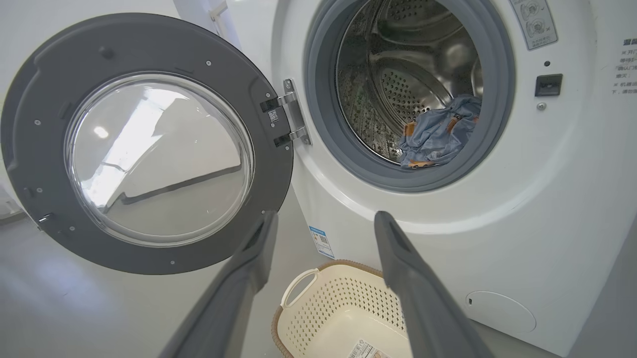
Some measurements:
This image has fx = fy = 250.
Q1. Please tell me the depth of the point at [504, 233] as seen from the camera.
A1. 0.315 m

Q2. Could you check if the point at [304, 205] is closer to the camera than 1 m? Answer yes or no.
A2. yes

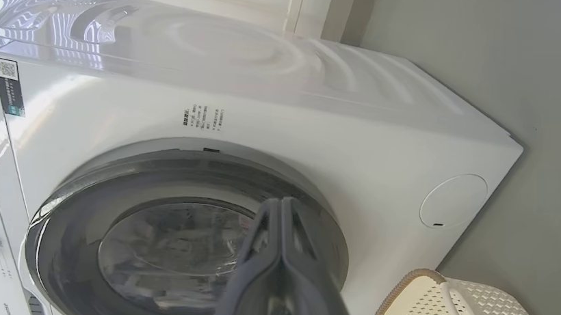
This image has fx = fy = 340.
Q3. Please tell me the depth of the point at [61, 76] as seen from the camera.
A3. 0.334 m

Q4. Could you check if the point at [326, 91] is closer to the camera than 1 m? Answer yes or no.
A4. yes

